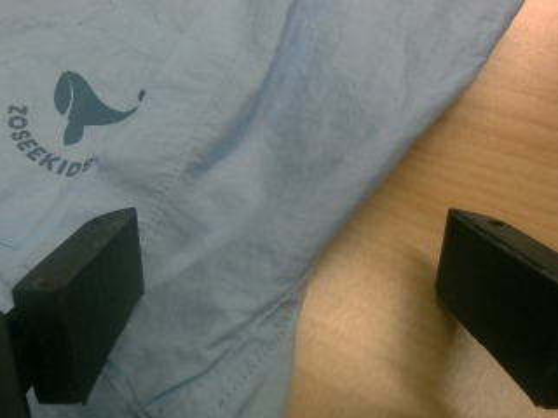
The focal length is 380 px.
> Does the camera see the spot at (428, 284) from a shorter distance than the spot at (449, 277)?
Nope
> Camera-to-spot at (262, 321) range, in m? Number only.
0.096
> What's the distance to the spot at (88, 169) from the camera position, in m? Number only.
0.122
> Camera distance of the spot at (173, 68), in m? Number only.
0.129
